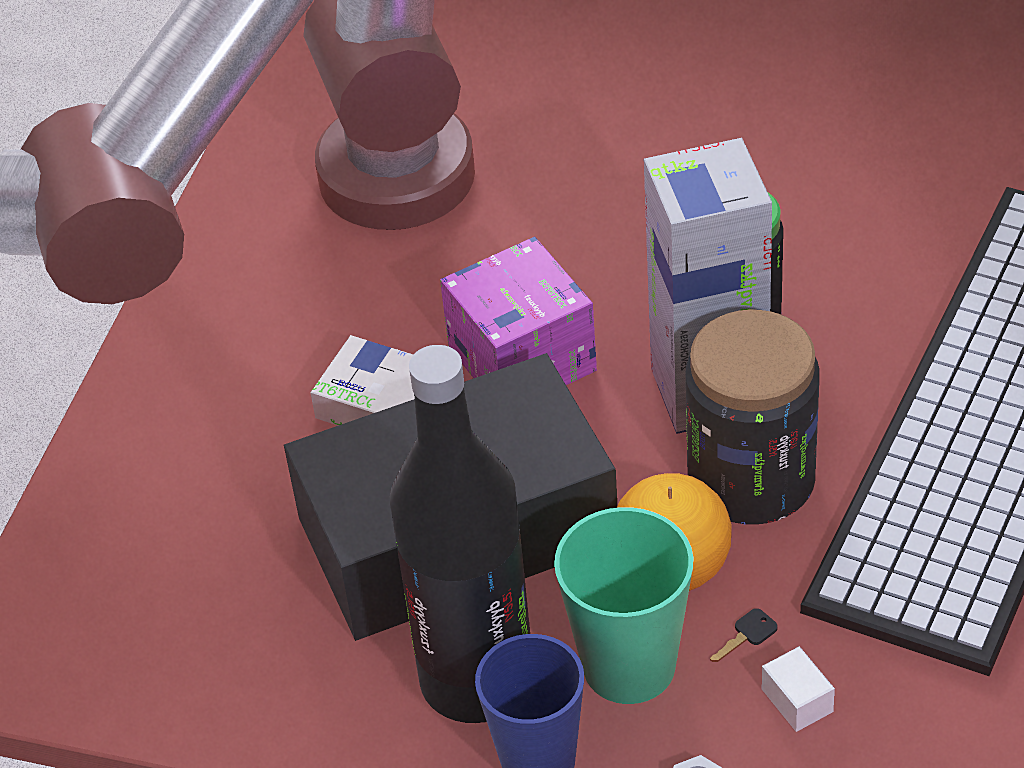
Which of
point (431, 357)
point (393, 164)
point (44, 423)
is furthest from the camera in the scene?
point (44, 423)

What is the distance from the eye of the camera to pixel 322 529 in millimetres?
1563

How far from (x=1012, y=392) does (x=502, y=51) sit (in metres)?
0.557

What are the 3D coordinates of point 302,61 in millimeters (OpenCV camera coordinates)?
(-176, -271, 2008)

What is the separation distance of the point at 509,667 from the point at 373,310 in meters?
0.406

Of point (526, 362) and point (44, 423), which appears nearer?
point (526, 362)

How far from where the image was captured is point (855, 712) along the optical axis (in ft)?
5.026

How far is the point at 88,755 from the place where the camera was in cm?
155.3

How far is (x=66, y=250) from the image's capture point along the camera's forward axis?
5.231 feet

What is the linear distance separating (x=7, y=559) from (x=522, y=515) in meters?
0.371

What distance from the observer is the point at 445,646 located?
4.881 feet

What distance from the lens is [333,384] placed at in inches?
67.56

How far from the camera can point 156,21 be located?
304.4cm

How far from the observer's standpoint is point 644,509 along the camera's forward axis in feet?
4.964

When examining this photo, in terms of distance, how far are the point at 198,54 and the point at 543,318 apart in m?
0.302

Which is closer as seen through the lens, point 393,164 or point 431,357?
point 431,357

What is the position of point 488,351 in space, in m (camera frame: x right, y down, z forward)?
(-0.017, -0.023, 1.690)
